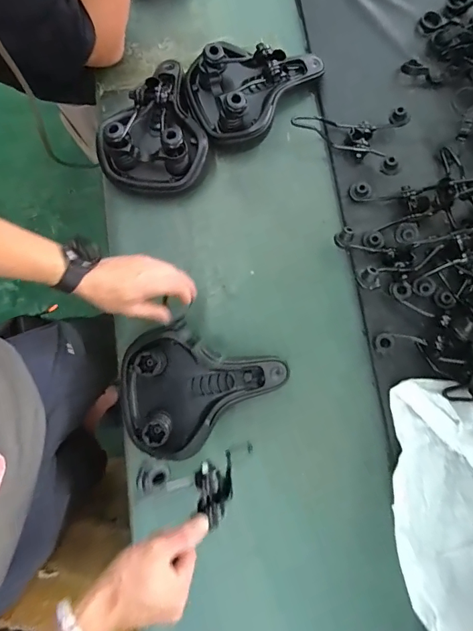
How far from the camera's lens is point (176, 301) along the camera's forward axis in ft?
1.872

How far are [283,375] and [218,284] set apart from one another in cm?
18.2

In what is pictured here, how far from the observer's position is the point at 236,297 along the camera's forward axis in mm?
680

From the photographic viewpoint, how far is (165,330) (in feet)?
2.027

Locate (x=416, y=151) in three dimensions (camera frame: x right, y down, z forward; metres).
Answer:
(0.329, -0.309, 0.664)

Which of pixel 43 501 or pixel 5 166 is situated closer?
pixel 43 501

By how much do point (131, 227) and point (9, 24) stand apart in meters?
0.369

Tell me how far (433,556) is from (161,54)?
954mm

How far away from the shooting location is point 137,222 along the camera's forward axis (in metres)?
0.709

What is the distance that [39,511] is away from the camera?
0.579 meters

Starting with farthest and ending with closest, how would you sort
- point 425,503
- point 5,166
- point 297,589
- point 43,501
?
1. point 5,166
2. point 297,589
3. point 425,503
4. point 43,501

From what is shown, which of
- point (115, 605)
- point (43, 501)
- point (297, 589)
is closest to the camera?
point (115, 605)

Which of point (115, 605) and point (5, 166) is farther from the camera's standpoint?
point (5, 166)

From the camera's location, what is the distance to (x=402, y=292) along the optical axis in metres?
0.640

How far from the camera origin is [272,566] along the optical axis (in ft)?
2.840

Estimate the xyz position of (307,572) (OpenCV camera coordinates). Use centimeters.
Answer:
(13.3, 44.6, 84.5)

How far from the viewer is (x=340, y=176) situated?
2.216ft

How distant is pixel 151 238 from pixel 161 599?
50.6 cm

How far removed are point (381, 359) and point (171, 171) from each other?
463 mm

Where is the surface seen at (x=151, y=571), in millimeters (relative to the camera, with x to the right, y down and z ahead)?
(-84, 242, 464)

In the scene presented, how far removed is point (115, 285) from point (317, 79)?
513 mm

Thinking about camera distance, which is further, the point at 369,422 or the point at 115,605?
the point at 369,422

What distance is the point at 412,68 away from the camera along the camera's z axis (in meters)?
0.635
